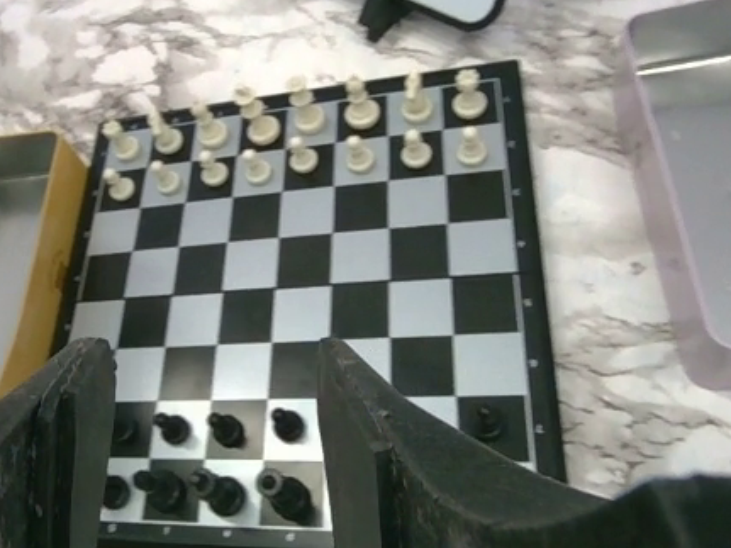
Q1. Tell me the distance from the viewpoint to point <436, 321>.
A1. 38.7 centimetres.

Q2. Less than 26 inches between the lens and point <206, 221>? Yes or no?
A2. Yes.

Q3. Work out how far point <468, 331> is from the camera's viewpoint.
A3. 38.1 centimetres.

